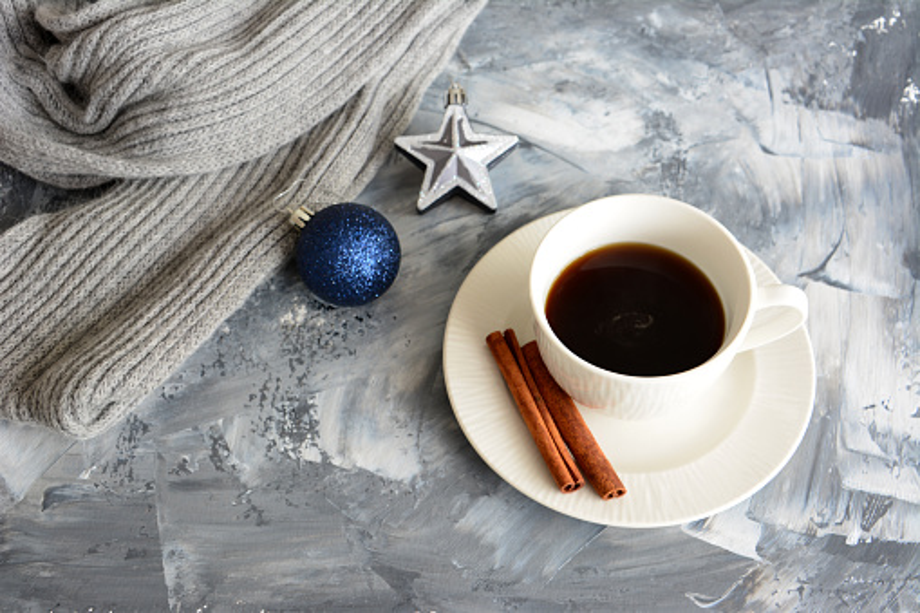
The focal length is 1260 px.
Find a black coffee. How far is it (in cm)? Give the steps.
Pixel: (637, 310)
Endpoints: (548, 295), (723, 326)
Size in the image = √((723 - 548)² + (326 - 295)²) = 178 px
Actual size ≈ 7.3 cm
Depth = focal length × actual size / size in the image = 1260 × 7.3 / 178 = 51.7 cm
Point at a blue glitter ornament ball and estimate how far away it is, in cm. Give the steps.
Pixel: (347, 254)
Endpoints: (297, 248), (398, 261)
Size in the image = √((398 - 297)² + (261 - 248)²) = 102 px
Actual size ≈ 4.4 cm
Depth = focal length × actual size / size in the image = 1260 × 4.4 / 102 = 54.4 cm
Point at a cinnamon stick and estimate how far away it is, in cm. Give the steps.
Pixel: (530, 411)
Endpoints: (492, 333), (570, 490)
Size in the image = √((570 - 492)² + (490 - 333)²) = 175 px
Actual size ≈ 7.1 cm
Depth = focal length × actual size / size in the image = 1260 × 7.1 / 175 = 51.1 cm
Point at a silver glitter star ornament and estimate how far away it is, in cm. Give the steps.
Pixel: (456, 158)
Endpoints: (450, 85), (460, 194)
Size in the image = √((460 - 450)² + (194 - 85)²) = 109 px
Actual size ≈ 5.0 cm
Depth = focal length × actual size / size in the image = 1260 × 5.0 / 109 = 57.8 cm
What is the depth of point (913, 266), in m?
0.576
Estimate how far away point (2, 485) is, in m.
0.536
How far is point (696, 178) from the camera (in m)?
0.597
